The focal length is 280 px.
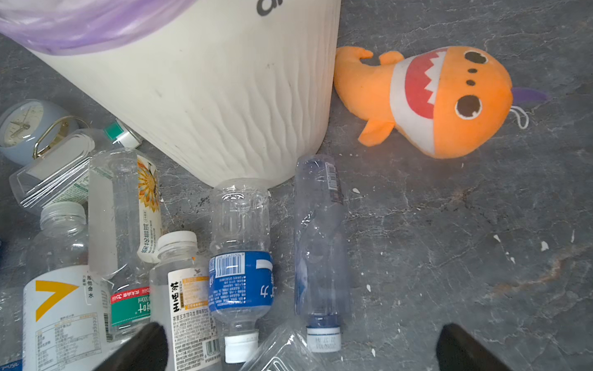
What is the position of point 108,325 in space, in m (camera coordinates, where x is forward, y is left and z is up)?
(0.290, 0.190, -0.132)

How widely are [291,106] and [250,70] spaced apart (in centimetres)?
6.7

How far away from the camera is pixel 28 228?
378 millimetres

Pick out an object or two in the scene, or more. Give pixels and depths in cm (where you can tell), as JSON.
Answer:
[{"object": "bin", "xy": [203, 99], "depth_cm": 17.8}, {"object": "slim clear bottle", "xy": [321, 250]}]

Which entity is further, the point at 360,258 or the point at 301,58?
the point at 360,258

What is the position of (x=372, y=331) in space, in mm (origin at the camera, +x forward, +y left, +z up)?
(289, -79, -141)

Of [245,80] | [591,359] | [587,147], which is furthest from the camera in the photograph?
[587,147]

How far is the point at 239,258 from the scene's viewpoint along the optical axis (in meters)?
0.266

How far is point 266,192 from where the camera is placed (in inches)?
12.61

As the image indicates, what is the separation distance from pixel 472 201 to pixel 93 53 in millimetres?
366

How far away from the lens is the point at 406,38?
41.4 centimetres

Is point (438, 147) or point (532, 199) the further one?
point (532, 199)

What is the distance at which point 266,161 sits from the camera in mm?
287

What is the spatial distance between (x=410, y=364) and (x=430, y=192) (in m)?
0.174

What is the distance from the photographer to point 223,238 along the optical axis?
0.277 metres

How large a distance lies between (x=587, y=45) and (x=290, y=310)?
0.523 meters

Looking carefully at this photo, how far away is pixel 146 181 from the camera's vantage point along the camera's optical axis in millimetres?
328

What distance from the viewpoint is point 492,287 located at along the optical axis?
28.9 cm
